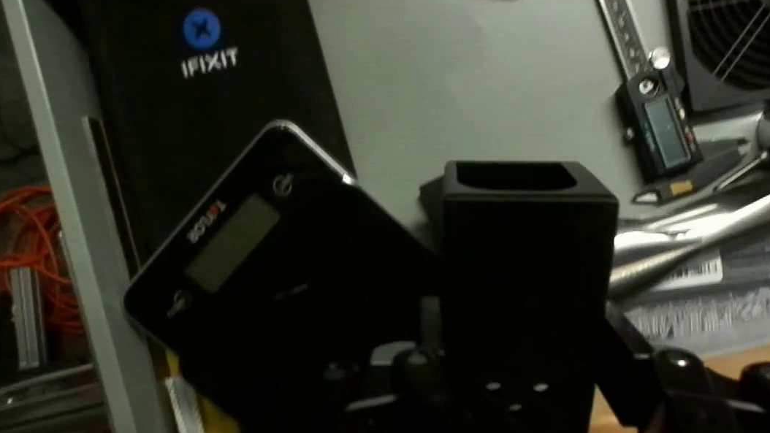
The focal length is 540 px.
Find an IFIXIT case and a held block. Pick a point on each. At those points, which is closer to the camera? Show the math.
IFIXIT case: at (226, 101), depth ≈ 31.2 cm
Held block: at (527, 283), depth ≈ 14.1 cm
Depths: 14.1 < 31.2
Closer: held block
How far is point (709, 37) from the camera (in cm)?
31.8
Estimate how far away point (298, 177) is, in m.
0.306
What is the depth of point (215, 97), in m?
0.312
